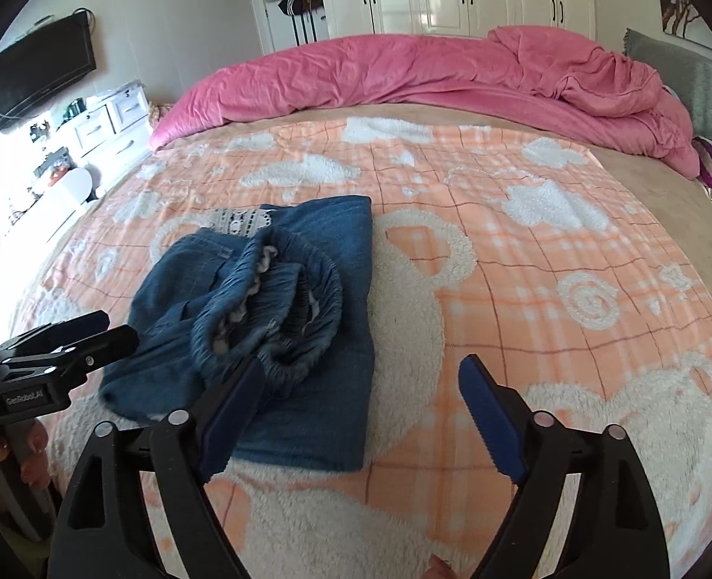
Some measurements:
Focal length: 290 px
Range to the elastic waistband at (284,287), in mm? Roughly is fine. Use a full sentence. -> The estimated depth of the elastic waistband at (284,287) from the camera is 158 mm.
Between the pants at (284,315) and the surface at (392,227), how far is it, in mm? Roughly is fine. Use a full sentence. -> The segment joining the surface at (392,227) and the pants at (284,315) has a length of 154 mm.
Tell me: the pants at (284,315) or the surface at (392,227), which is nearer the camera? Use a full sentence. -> Checking the pants at (284,315) against the surface at (392,227), the one with less depth is the pants at (284,315).
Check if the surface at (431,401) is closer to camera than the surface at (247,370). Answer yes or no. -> no
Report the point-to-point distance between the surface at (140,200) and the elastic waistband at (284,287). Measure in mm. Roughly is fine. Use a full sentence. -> In the real scene, the surface at (140,200) and the elastic waistband at (284,287) are separated by 460 mm, point to point.
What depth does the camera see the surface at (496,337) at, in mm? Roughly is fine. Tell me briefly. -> The depth of the surface at (496,337) is 175 mm.
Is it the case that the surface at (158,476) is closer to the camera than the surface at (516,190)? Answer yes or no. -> yes
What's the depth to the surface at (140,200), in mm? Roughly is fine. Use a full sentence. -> Seen from the camera, the surface at (140,200) lies at a depth of 404 mm.
